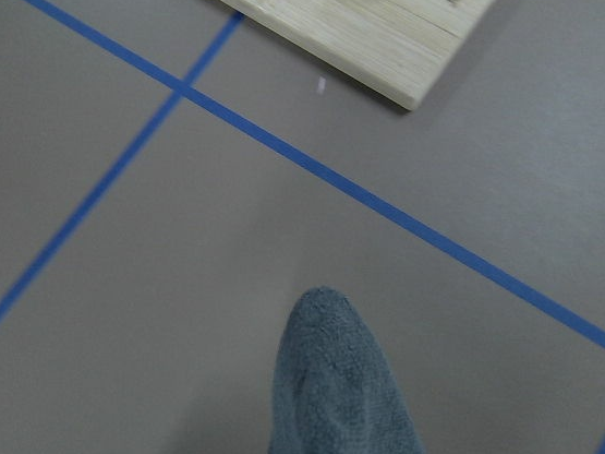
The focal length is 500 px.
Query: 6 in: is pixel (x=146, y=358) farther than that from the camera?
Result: Yes
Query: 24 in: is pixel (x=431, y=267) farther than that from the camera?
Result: No
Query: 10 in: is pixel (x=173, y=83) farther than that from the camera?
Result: Yes
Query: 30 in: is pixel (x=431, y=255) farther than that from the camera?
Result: No
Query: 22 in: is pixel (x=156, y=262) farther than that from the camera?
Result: No
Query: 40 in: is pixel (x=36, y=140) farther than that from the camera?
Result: No
